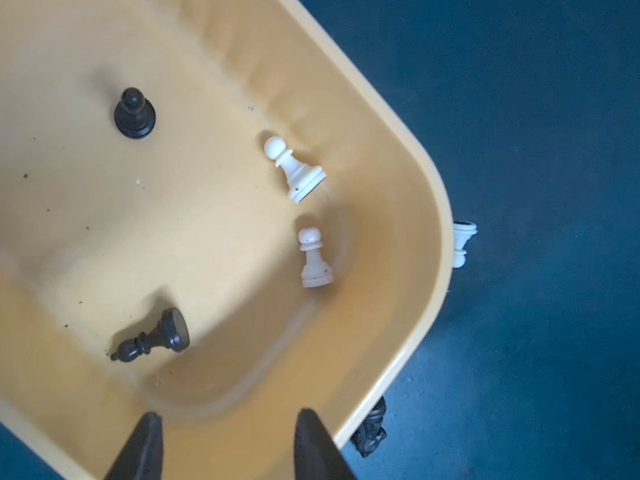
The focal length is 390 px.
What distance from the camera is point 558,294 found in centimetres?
26.9

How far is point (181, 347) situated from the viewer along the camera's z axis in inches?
6.70

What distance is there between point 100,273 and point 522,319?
23.5cm

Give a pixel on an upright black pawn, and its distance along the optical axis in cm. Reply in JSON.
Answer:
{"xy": [134, 114], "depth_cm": 15.3}

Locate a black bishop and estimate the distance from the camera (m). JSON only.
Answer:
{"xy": [152, 339], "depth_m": 0.166}

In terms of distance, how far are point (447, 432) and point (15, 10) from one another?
29.5 centimetres

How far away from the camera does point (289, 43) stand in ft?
0.475

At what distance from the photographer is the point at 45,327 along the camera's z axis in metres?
0.147

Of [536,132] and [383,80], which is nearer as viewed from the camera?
[383,80]

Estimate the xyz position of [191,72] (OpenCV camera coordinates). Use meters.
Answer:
(-0.061, -0.074, 0.172)

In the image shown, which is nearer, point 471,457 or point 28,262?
point 28,262

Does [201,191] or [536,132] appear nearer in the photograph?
[201,191]

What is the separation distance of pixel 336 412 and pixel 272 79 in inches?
5.19

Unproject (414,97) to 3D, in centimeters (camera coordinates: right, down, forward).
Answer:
(4.8, -7.3, 22.5)

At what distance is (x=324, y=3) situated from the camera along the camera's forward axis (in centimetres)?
20.0

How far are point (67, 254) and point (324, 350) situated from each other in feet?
0.412

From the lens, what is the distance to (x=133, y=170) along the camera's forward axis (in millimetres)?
164

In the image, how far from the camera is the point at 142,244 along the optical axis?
0.547 feet

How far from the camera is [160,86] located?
0.546ft
